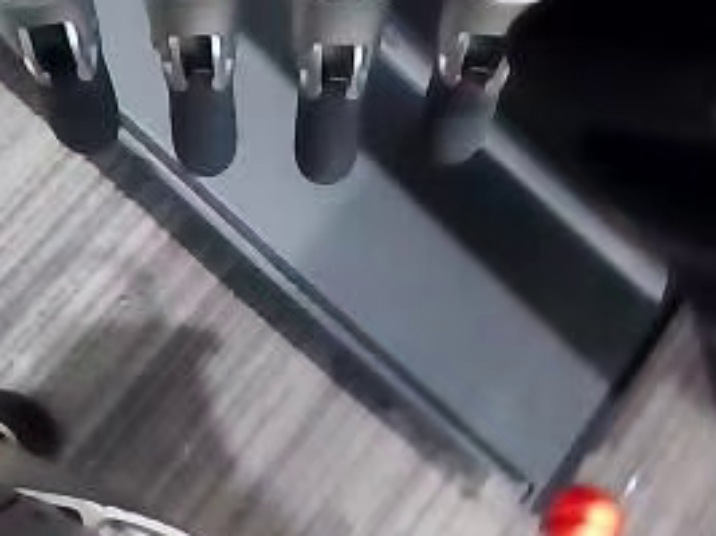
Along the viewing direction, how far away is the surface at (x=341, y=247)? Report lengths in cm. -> 51.7cm
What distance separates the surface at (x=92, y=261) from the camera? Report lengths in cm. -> 59.3cm
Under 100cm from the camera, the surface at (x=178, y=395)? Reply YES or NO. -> YES
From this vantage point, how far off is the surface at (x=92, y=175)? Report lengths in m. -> 0.602m
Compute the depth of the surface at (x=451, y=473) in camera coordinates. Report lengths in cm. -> 66.2cm
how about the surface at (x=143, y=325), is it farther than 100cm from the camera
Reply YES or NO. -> NO
